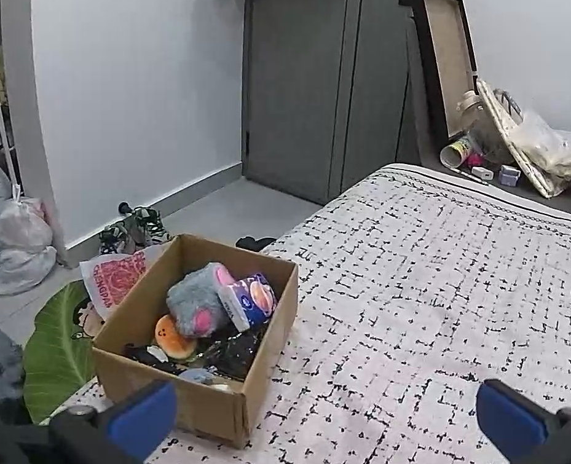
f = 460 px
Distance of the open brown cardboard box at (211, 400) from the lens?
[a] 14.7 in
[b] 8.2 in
[a]
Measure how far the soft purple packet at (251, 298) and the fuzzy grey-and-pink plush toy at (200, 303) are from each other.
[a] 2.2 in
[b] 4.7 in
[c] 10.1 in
[a]
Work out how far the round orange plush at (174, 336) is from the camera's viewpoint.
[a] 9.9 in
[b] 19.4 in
[b]
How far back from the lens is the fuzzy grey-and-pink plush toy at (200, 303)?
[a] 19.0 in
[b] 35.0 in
[a]
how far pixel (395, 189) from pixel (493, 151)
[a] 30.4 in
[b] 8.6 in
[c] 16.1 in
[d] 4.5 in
[c]
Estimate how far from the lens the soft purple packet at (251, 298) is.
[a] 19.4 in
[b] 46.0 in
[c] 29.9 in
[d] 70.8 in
[a]
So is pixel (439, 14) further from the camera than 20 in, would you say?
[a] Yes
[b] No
[a]
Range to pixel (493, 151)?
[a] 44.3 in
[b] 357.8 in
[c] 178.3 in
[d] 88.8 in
[a]
